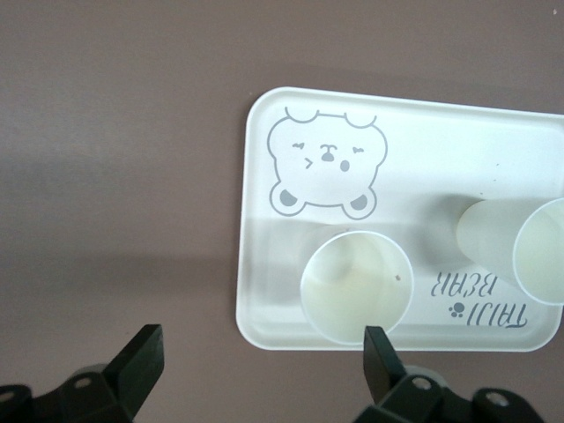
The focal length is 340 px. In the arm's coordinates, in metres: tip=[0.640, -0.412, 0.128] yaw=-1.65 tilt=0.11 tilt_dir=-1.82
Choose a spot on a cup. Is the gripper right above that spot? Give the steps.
Cup: at (357, 277)
Going straight down, the gripper lands at: (255, 271)
Offset right in the image ≈ 0.090 m
Offset up in the image ≈ -0.009 m
Image right, in the arm's axes = (cos(yaw), sin(yaw)) = (cos(-1.65), sin(-1.65)) = (-0.079, -0.997)
Image up, in the arm's axes = (-sin(yaw), cos(yaw)) = (0.997, -0.079)
Move = offset right × image right + offset up × image up = 0.090 × (-0.079, -0.997) + (-0.009) × (0.997, -0.079) = (-0.016, -0.089) m
Goal = tip + move = (0.640, -0.412) + (-0.016, -0.089) = (0.624, -0.501) m
Length of the move = √((-0.016)² + (-0.089)²) = 0.090 m
Lined up (within 0.02 m)? 0.090 ≥ 0.02, so no
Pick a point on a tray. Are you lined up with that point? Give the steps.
Tray: at (397, 167)
Going straight down, the gripper lands at: (255, 271)
Offset right in the image ≈ 0.126 m
Offset up in the image ≈ 0.086 m
Image right, in the arm's axes = (cos(yaw), sin(yaw)) = (cos(-1.65), sin(-1.65)) = (-0.079, -0.997)
Image up, in the arm's axes = (-sin(yaw), cos(yaw)) = (0.997, -0.079)
Move = offset right × image right + offset up × image up = 0.126 × (-0.079, -0.997) + 0.086 × (0.997, -0.079) = (0.076, -0.132) m
Goal = tip + move = (0.640, -0.412) + (0.076, -0.132) = (0.716, -0.544) m
Length of the move = √(0.076² + (-0.132)²) = 0.152 m
Lined up (within 0.02 m)? 0.152 ≥ 0.02, so no
